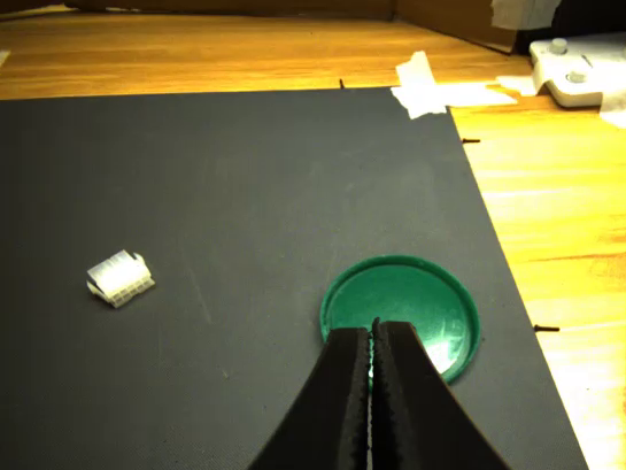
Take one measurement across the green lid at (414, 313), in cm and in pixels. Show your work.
Physical size ≈ 7.4 cm
Opposite edges: (332, 285), (479, 335)
Apparent size = √((479 - 332)² + (335 - 285)²) = 155 px
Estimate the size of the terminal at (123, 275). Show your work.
Physical size ≈ 2.7 cm
Opposite edges: (94, 294), (145, 263)
Apparent size = √((145 - 94)² + (294 - 263)²) = 60 px
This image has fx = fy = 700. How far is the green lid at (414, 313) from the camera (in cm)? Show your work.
Depth = focal length · physical size / apparent size = 700 · 7.4 / 155 = 33.4 cm
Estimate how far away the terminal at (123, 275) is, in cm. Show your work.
Depth = focal length · physical size / apparent size = 700 · 2.7 / 60 = 31.5 cm
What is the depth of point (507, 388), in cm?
31.2
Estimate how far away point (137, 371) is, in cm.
31.2
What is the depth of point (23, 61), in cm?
49.2
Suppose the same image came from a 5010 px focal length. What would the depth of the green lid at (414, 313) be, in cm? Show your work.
Depth = focal length · physical size / apparent size = 5010 · 7.4 / 155 = 239.2 cm
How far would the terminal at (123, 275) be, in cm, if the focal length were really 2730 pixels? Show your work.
Depth = focal length · physical size / apparent size = 2730 · 2.7 / 60 = 122.9 cm
